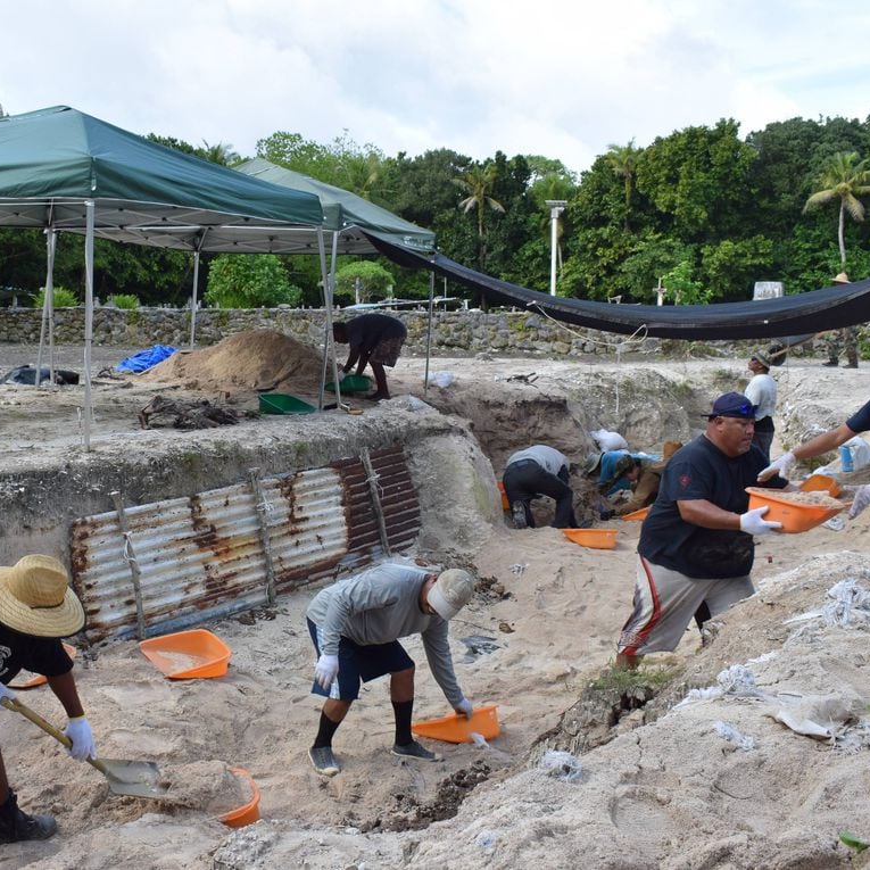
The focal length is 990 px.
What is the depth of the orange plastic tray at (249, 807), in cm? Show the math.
Edges: (245, 770), (231, 828)
True size ≈ 23.5 cm
Apparent size = √((245 − 231)² + (828 − 770)²) = 60 px
Depth = focal length × true size ÷ apparent size = 990 × 23.5 ÷ 60 = 387.8 cm
